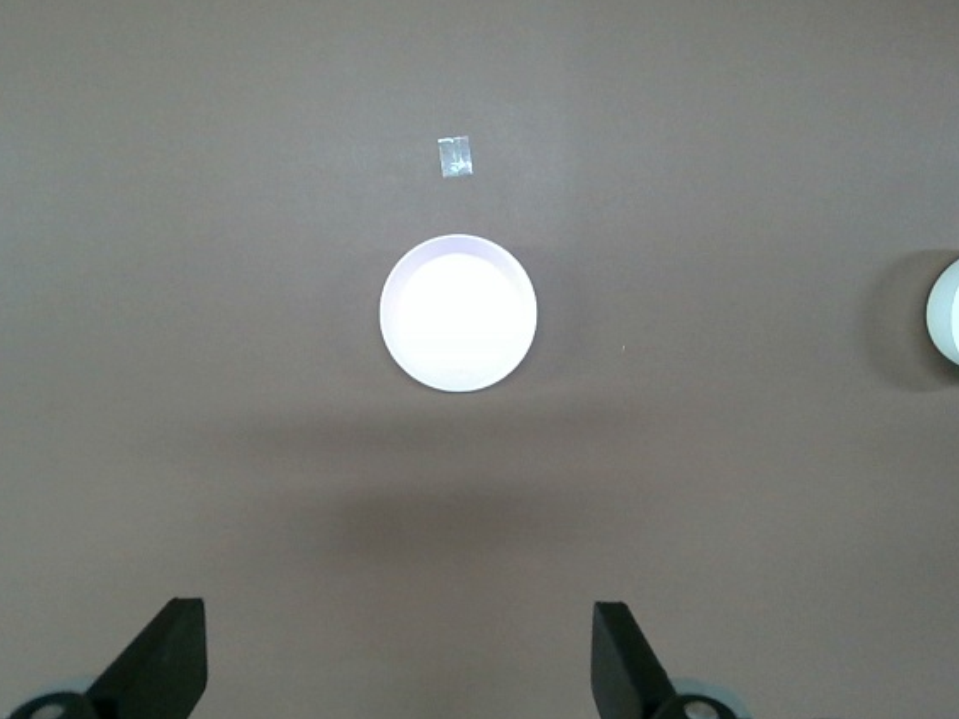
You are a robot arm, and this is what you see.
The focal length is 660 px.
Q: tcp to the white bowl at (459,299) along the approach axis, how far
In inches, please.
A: 14.9 inches
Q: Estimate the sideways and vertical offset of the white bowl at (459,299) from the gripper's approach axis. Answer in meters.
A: right: 0.022 meters; up: 0.084 meters
